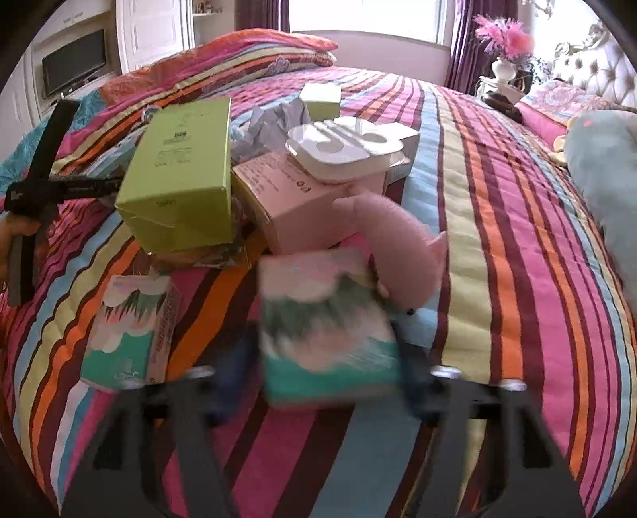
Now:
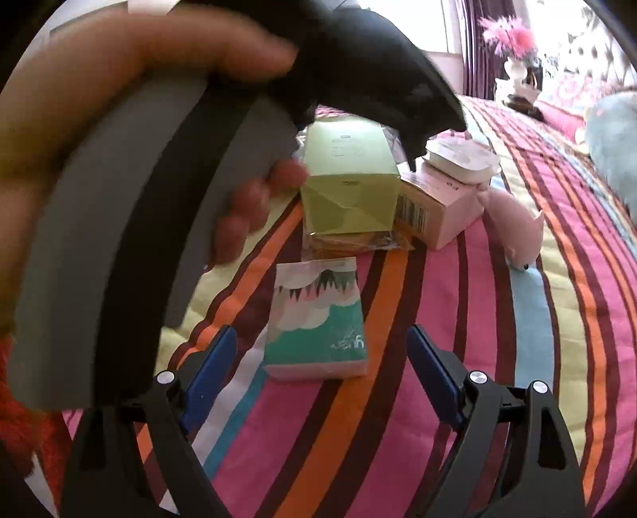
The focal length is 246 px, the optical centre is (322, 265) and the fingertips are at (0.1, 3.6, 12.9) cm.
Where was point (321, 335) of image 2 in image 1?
[110, 362]
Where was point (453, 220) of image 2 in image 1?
[303, 232]
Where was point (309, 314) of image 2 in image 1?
[109, 337]
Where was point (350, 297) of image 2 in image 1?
[144, 326]
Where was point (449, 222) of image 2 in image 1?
[291, 234]
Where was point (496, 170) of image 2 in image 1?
[390, 163]
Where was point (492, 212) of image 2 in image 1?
[360, 228]
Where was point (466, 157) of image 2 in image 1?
[339, 145]
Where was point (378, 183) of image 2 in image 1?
[196, 200]
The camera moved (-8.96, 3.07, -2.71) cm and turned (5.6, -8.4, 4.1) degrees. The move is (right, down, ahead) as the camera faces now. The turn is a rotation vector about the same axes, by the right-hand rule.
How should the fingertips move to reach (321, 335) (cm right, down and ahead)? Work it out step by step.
Same point in image 1: (110, 362)
Lens distortion: too large to triangulate
Depth by eye ≈ 12.5 cm
Right of the camera ≈ -0.1 cm
Down from the camera ≈ 3.7 cm
From the fingertips = (right, down, depth) - fingertips = (-0.1, 3.7, 12.5) - (0.1, 3.6, 12.9) = (-0.2, 0.1, -0.4) cm
If I closed now, would that point be between the fingertips? yes
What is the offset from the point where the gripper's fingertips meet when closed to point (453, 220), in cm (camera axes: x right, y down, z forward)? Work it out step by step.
Same point in image 1: (303, 232)
Lens distortion: too large to triangulate
Depth by eye ≈ 16.5 cm
Right of the camera ≈ 9.9 cm
Down from the camera ≈ -3.3 cm
From the fingertips = (right, down, depth) - fingertips = (9.9, -3.3, 16.5) - (0.1, 3.6, 12.9) = (9.8, -6.9, 3.6) cm
If I closed now, would that point be between the fingertips? no
